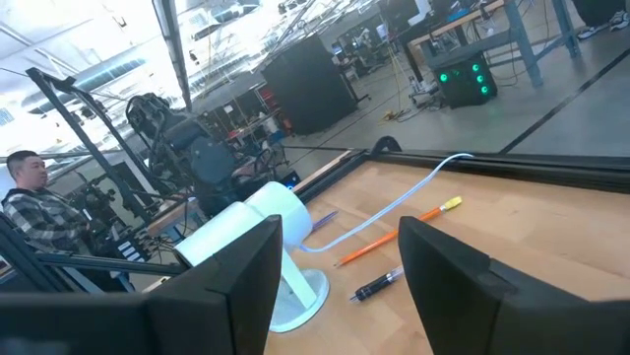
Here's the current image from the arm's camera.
the surface at <203, 321> depth value ... 4.7 cm.
the surface at <612, 37> depth value ... 282.0 cm.
the surface at <492, 221> depth value ... 37.4 cm.
